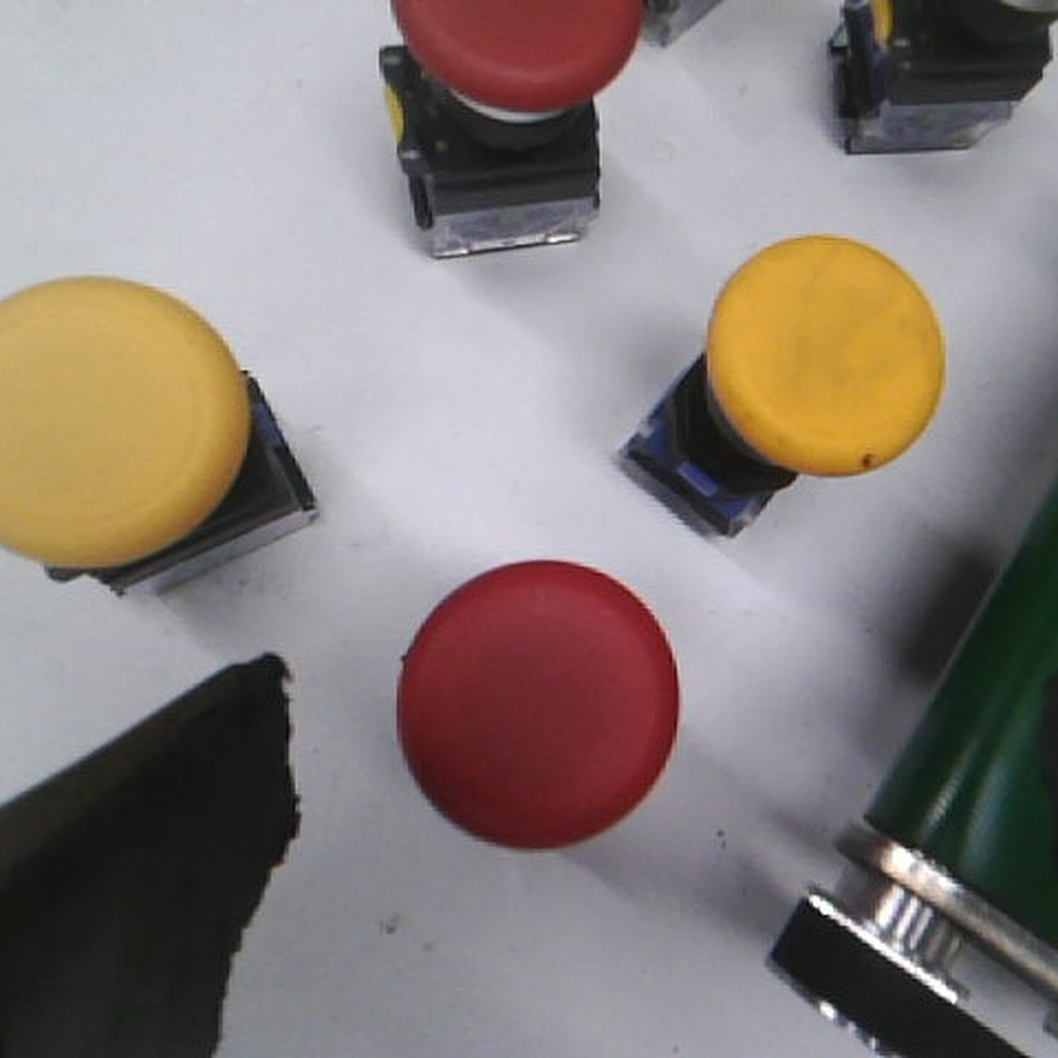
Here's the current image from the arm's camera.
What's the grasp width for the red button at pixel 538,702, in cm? Around 3.8 cm.
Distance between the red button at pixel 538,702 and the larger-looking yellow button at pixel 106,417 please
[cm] Around 6.7 cm.
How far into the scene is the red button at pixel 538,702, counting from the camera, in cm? Around 14.7 cm.
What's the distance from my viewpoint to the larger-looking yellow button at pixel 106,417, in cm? Around 14.1 cm.
